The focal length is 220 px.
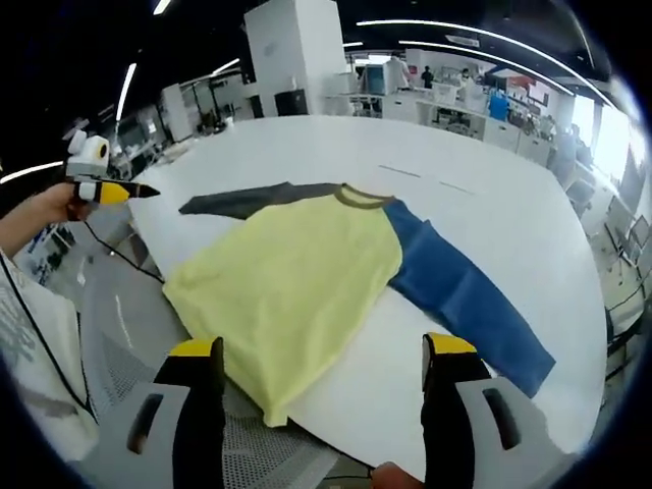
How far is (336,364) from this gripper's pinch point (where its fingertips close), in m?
0.128

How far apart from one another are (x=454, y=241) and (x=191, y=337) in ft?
1.532

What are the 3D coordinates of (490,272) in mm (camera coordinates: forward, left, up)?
(273, -277, -44)

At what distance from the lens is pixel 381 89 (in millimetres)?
1841

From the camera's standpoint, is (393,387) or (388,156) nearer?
(393,387)

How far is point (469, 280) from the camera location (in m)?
0.270

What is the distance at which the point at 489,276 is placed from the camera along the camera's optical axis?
10.55 inches

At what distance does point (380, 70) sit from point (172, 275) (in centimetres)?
253.5

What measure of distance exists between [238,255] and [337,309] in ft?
0.685

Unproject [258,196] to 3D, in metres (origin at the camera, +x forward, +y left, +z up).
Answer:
(0.513, 0.158, 0.124)

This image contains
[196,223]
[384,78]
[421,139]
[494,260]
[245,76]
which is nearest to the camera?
[494,260]

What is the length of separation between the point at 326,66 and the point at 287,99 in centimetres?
82.9

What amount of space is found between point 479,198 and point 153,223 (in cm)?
92.4

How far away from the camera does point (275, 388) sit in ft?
0.600

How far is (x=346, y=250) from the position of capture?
347mm

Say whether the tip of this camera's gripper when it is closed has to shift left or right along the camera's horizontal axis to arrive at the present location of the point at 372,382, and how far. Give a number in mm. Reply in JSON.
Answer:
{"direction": "right", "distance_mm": 45}

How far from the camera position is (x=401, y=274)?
0.979 feet

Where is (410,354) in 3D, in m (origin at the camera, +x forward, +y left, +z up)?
(0.219, -0.105, -0.129)

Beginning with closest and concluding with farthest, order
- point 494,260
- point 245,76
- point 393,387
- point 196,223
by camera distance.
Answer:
point 393,387 → point 494,260 → point 196,223 → point 245,76

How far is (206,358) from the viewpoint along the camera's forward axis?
7.7cm

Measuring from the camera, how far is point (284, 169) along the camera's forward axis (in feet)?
2.011

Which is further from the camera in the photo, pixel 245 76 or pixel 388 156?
pixel 245 76

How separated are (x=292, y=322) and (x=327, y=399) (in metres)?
0.108

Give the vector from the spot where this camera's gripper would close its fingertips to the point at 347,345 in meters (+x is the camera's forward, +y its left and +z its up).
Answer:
(0.112, -0.020, -0.065)

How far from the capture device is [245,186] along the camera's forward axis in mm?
568

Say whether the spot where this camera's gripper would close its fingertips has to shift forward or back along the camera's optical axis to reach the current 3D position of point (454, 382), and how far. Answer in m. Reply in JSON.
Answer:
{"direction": "back", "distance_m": 0.066}

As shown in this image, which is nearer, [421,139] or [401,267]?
[401,267]
